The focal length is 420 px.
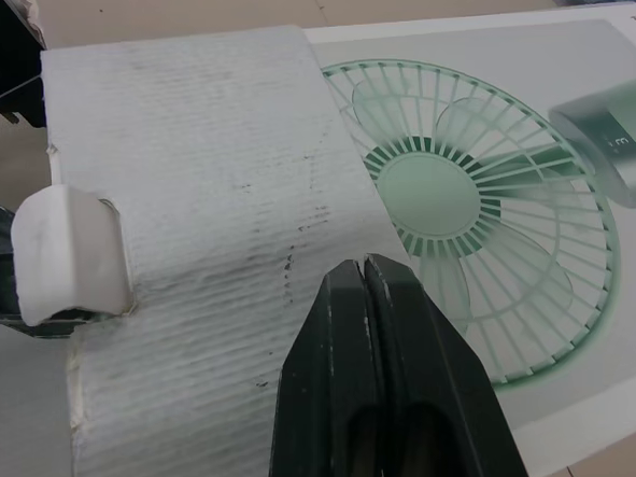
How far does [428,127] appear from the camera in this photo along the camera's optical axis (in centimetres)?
13.5

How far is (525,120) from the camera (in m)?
0.142

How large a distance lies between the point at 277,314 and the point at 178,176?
0.046 m

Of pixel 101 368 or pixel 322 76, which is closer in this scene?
pixel 101 368

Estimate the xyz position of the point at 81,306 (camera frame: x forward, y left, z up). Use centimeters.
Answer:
(8.9, 4.9, -1.4)

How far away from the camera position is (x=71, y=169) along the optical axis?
0.361 feet

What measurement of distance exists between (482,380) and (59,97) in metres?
0.130

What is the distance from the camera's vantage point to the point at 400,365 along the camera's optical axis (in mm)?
62

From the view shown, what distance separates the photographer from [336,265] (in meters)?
0.106

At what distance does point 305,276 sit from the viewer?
0.103 metres

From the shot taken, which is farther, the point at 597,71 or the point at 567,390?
the point at 597,71

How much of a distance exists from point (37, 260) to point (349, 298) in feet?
0.217

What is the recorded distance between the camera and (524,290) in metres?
0.109

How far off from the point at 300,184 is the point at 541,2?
336 millimetres

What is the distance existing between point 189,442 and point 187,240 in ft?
0.146

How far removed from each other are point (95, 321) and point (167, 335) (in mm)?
16

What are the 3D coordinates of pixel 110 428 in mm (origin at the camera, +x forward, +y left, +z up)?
(83, 40, -37)

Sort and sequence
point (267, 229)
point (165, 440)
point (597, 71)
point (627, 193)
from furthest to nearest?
point (597, 71) > point (627, 193) > point (267, 229) > point (165, 440)

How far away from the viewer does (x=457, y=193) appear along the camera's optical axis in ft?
0.404

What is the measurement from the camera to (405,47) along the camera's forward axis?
0.504ft

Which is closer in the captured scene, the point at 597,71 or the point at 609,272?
the point at 609,272

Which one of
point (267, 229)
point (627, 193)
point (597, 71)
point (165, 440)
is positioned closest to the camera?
point (165, 440)

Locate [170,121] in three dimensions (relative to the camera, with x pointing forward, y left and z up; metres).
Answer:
(0.121, 0.042, 0.033)
